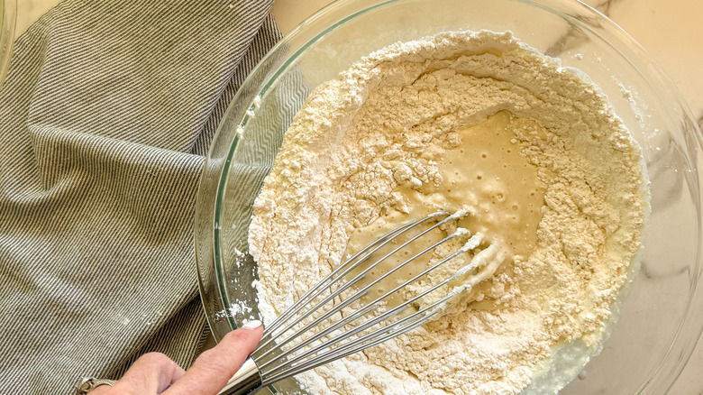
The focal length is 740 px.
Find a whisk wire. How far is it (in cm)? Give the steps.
Position in the image: (373, 302)
Edges: (261, 369), (460, 252)
Size in the image = √((460 − 261)² + (369 − 252)²) = 231 px
Real size ≈ 12.0 cm
Depth = focal length × real size ÷ size in the image = 740 × 12.0 ÷ 231 = 38.4 cm
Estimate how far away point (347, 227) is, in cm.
44.1
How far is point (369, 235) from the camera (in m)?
0.439
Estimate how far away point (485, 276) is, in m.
0.423
